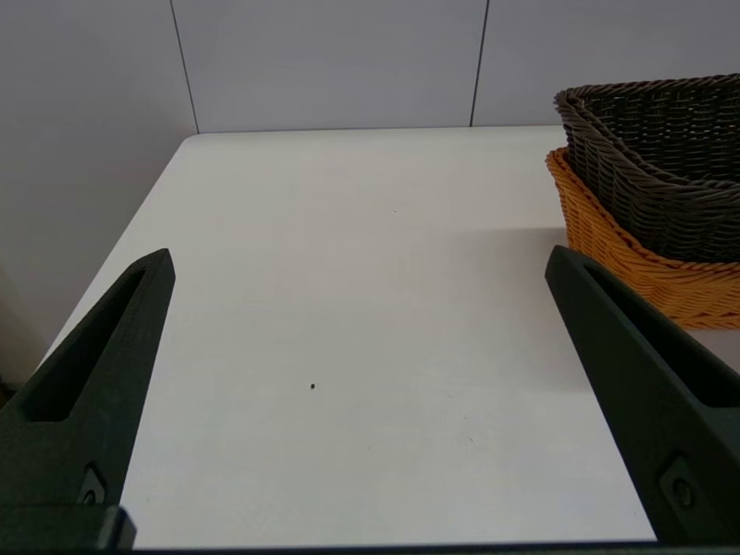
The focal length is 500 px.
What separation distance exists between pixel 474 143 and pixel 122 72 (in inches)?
19.84

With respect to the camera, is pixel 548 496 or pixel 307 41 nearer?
pixel 548 496

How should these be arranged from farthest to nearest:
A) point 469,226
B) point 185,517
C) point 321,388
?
point 469,226 → point 321,388 → point 185,517

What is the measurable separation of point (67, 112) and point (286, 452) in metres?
0.673

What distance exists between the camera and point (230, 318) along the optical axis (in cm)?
41.6

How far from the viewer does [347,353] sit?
0.388 meters

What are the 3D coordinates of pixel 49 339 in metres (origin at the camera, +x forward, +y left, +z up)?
(1.063, 0.725, -0.140)

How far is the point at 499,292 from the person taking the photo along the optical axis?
0.449 metres

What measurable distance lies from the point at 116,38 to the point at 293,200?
0.356 m

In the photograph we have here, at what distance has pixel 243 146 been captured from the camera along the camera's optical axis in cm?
68.7

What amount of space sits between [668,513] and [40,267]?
109.1cm

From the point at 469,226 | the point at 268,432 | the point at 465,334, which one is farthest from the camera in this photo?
the point at 469,226

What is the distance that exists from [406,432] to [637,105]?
361 mm

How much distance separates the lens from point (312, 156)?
25.94 inches

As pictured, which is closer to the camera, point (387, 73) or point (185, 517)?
point (185, 517)

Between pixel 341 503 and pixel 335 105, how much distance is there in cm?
57.0

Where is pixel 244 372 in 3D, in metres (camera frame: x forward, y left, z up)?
(0.370, 0.096, -0.072)

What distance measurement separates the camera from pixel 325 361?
0.381 meters

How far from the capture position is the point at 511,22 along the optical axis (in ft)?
2.156

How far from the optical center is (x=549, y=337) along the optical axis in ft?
1.335

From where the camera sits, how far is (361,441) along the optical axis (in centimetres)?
32.8

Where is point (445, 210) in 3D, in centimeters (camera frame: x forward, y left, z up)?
(55.4, -8.2, 7.3)

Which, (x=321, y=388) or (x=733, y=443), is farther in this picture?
(x=321, y=388)
